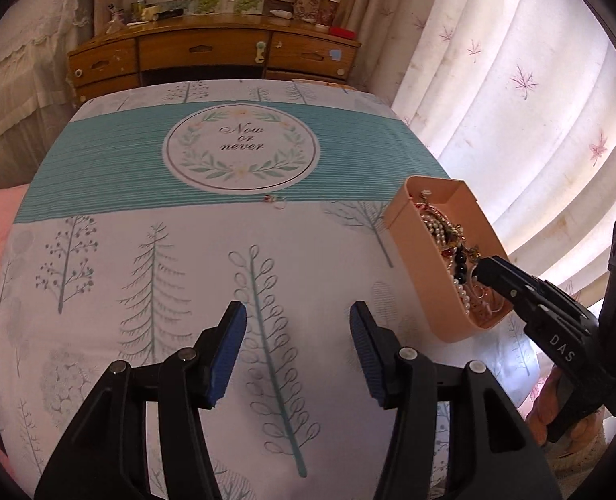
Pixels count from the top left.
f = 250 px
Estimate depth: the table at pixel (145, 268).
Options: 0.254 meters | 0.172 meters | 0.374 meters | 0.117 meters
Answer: 0.172 meters
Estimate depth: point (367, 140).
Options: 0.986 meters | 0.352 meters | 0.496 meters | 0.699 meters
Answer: 0.352 meters
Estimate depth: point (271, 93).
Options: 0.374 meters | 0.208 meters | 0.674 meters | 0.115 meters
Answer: 0.374 meters
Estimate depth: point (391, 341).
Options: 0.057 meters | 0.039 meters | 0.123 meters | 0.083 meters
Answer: 0.083 meters
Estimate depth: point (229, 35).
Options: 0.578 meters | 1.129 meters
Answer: 0.578 meters
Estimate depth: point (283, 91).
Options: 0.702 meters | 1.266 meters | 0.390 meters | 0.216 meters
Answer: 0.390 meters
